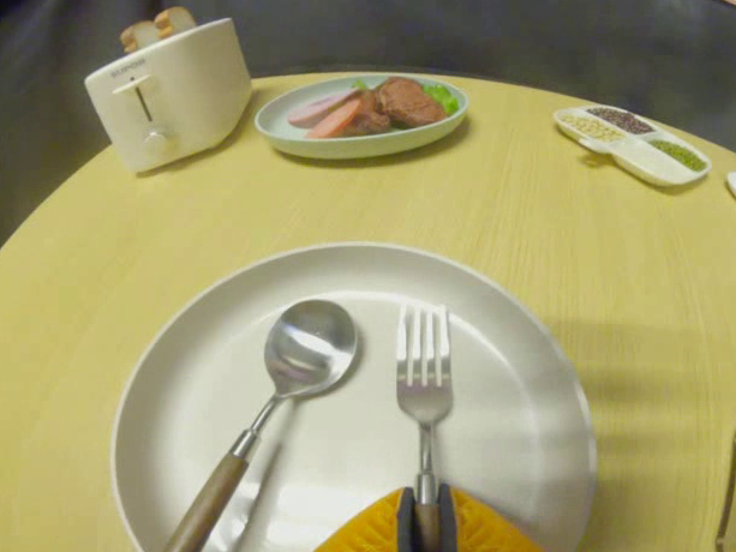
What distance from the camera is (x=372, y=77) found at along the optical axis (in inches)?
16.96

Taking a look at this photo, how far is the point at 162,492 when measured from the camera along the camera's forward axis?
0.469ft

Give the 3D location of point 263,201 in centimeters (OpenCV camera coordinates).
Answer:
(-8.5, -7.1, 30.7)

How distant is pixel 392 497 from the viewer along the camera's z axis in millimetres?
120

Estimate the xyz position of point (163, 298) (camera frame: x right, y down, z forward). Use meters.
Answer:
(-0.143, 0.011, 0.250)

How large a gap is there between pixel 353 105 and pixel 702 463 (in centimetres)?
40.9

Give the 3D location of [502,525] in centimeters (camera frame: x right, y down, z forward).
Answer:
(3.9, 8.7, 9.2)

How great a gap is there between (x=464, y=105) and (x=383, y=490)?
37.7cm

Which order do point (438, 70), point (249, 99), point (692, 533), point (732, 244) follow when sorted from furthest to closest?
point (438, 70)
point (249, 99)
point (732, 244)
point (692, 533)

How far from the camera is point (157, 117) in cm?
32.3

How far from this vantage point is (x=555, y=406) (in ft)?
0.501

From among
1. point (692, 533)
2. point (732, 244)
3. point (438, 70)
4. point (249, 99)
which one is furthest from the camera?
point (438, 70)

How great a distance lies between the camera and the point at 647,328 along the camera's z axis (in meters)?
0.190

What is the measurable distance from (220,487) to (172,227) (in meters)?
0.251

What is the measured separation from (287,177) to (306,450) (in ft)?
0.831

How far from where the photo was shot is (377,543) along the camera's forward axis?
0.088 meters

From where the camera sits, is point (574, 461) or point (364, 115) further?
point (364, 115)

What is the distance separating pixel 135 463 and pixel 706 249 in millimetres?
413

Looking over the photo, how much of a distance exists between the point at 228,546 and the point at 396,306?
0.165 meters

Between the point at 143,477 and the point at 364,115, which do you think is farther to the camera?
the point at 364,115

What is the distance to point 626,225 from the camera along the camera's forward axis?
252 mm

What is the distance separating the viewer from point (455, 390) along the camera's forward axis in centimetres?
17.3

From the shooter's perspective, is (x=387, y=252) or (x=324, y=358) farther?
(x=387, y=252)
